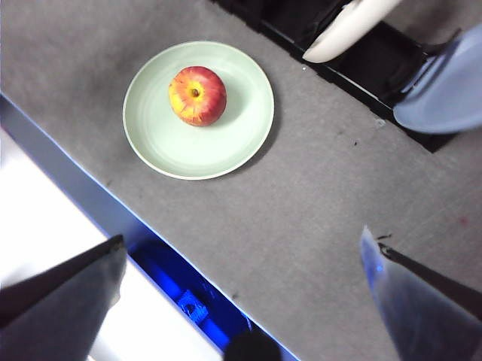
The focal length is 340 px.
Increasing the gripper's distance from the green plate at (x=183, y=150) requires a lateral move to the right.
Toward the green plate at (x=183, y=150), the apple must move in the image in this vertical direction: down.
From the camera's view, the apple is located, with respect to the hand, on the left.
